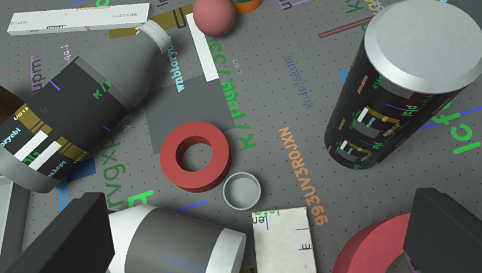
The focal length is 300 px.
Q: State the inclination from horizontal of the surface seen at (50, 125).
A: 33 degrees.
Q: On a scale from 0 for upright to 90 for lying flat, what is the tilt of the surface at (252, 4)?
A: 0 degrees.
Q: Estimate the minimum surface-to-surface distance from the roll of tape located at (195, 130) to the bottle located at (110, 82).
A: 1.8 inches.
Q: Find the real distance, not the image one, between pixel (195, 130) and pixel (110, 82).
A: 3.1 inches.
